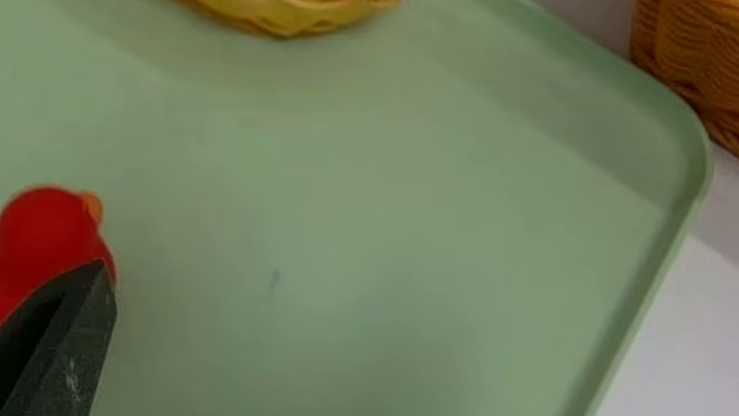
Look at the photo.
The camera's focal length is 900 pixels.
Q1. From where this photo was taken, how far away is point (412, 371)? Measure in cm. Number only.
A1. 28.2

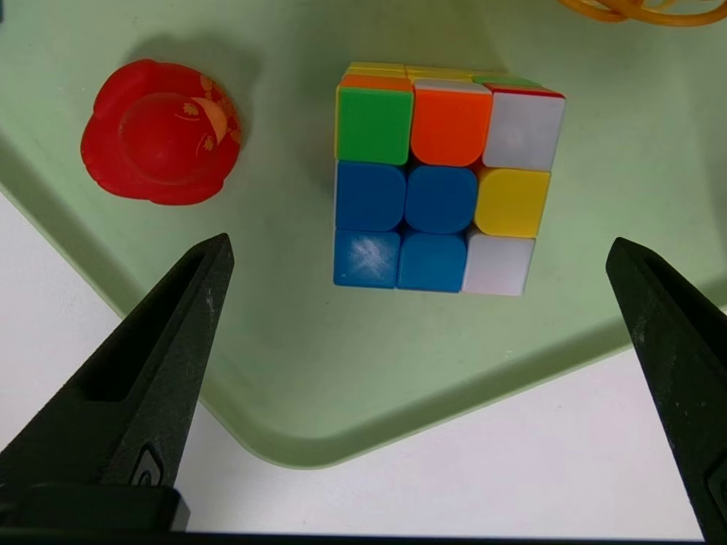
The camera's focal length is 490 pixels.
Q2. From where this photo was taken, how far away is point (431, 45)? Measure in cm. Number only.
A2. 16.1

